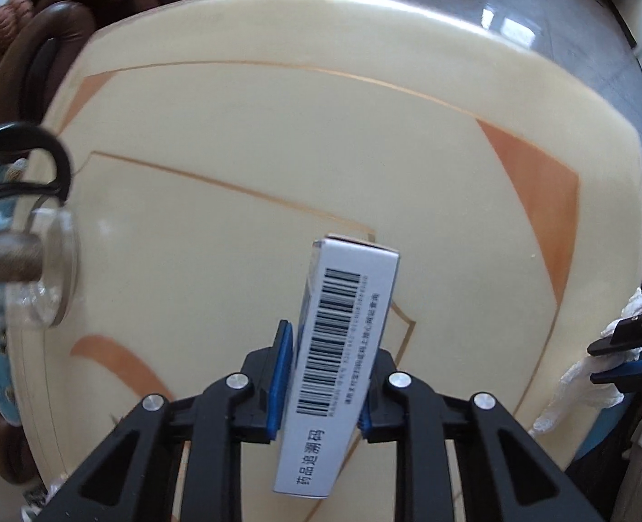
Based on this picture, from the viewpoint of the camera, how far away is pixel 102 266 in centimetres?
18.6

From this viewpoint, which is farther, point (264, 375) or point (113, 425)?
point (113, 425)

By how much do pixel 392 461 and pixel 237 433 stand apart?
13.7 centimetres

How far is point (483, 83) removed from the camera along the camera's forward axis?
145 mm

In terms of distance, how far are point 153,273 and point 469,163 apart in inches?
8.78

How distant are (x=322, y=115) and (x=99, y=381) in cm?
29.7

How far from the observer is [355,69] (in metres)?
0.159

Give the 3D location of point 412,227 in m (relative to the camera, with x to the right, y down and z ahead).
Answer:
(0.051, -0.019, 0.151)

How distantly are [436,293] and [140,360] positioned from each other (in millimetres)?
216

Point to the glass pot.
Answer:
[23,259]

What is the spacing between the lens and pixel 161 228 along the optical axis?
0.176 metres

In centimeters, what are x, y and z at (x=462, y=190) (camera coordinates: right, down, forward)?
(8.3, -4.1, 14.7)

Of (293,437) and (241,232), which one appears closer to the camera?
(293,437)

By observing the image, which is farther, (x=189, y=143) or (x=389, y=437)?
(x=189, y=143)

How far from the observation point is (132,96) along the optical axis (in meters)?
0.192

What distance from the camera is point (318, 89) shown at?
163 mm

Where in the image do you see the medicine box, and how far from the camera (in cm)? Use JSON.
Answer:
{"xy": [342, 359], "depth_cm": 7.2}

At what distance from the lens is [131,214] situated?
0.182 m

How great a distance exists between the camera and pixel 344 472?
5.87 inches
